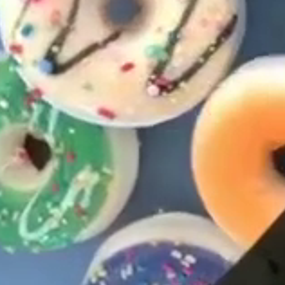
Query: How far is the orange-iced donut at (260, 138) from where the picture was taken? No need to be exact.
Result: I'd estimate 11 centimetres.
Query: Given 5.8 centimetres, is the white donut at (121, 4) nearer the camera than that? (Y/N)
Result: N
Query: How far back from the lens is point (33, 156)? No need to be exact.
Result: 14 centimetres from the camera.
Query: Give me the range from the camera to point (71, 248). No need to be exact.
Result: Point (71, 248) sits about 15 centimetres away.
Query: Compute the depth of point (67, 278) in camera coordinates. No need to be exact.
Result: That's 16 centimetres.
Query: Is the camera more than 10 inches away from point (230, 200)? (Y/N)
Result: N
